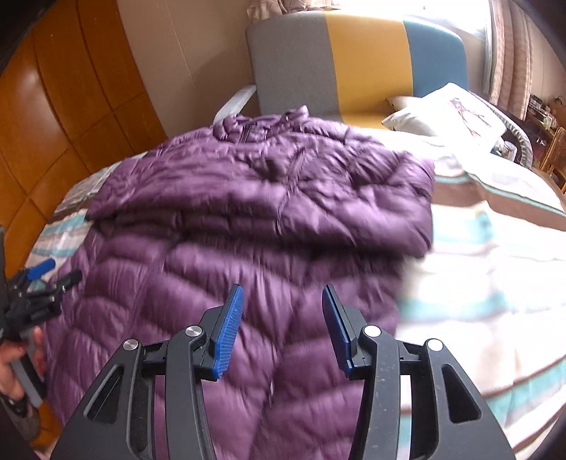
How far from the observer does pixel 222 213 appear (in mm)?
198

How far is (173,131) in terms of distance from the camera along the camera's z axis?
142.5cm

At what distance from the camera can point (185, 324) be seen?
0.472 ft

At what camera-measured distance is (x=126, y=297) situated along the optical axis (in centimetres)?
16.5

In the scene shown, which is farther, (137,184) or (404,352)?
(137,184)

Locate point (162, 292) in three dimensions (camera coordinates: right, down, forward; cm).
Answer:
(-10.4, 4.8, 16.4)

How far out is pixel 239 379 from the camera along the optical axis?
0.389 ft

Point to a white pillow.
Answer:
(456,109)

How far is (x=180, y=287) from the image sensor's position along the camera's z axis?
16.7 centimetres

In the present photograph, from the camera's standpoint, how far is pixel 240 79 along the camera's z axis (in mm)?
1074

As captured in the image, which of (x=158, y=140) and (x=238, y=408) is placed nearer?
(x=238, y=408)

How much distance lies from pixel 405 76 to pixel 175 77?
1.395 meters

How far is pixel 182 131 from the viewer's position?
1424 mm

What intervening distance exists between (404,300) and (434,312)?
0.031 metres

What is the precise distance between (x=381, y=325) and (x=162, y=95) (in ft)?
5.848

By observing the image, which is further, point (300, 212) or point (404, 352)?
point (300, 212)

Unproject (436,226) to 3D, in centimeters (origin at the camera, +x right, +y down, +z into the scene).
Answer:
(17.0, -1.2, 19.8)

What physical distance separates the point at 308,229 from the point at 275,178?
7.1 cm
